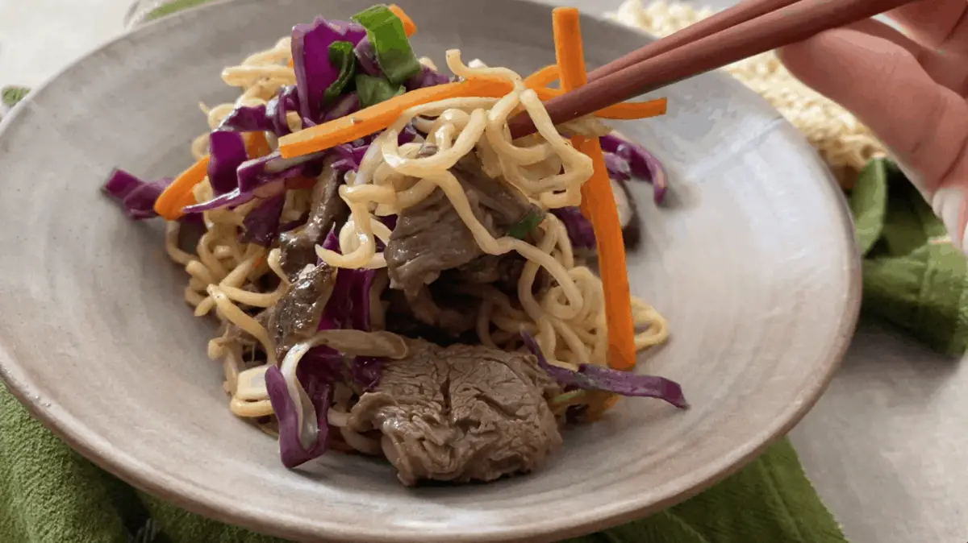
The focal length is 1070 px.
Estimate how far from the lens the chopped green herb at (344,66) is.
~28.6 cm
In this image, is the browned beef slice at (461,413) over 10 cm away from the camera? Reply YES or NO.
YES
Tell me the distance between the camera and the shredded red cabbage at (610,379).
~27.2 cm
Next, the distance between the chopped green herb at (344,66) and the julienned carrot at (598,202).
~7.8 cm
For this image, determine the depth of the surface at (140,89).
~33.1 cm
Give me the range from the camera to the julienned carrot at (598,202).
~27.0 cm
Camera distance of the surface at (960,412)?
~31.8 cm
